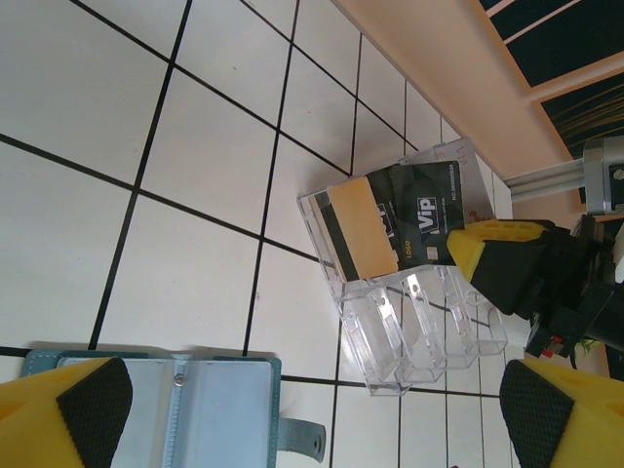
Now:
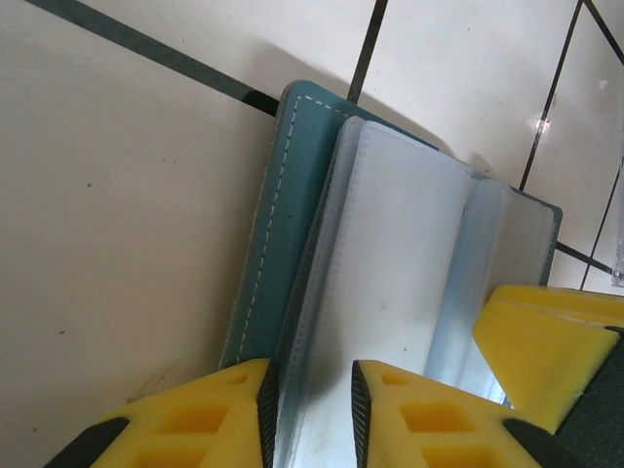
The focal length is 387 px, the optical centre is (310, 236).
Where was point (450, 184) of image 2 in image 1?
[157, 369]
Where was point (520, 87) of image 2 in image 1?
[224, 297]
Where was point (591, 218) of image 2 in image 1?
[324, 354]
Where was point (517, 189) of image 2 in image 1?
[237, 353]
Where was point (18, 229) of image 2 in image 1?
out of view
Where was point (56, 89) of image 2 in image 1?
out of view
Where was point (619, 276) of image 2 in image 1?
[373, 387]
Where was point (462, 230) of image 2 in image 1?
[183, 390]
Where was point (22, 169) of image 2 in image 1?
out of view
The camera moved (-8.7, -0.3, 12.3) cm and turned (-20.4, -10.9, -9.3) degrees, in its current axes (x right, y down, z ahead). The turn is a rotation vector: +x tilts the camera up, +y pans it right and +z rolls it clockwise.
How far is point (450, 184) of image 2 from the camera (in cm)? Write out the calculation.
Same point in image 1: (157, 369)
Lens distortion: small
Without the rotation = (157, 369) rotated by (20.4, 10.9, 9.3) degrees = (235, 205)
Parallax in x = 235 - 450 = -215 px
Pixels from centre = 235 - 310 = -75 px
Depth = (focal length * move right - pixels from centre * move ahead) / parallax = (387 * (-8.7) - (-75) * 12.3) / (-215) = (-3366.9 - (-922.5)) / (-215) = -2444.4 / (-215) = 11.4 cm
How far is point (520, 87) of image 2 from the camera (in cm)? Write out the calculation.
Same point in image 1: (224, 297)
Lens distortion: small
Without the rotation = (224, 297) rotated by (20.4, 10.9, 9.3) degrees = (302, 149)
Parallax in x = 302 - 520 = -218 px
Pixels from centre = 302 - 310 = -8 px
Depth = (focal length * move right - pixels from centre * move ahead) / parallax = (387 * (-8.7) - (-8) * 12.3) / (-218) = (-3366.9 - (-98.4)) / (-218) = -3268.5 / (-218) = 15.0 cm
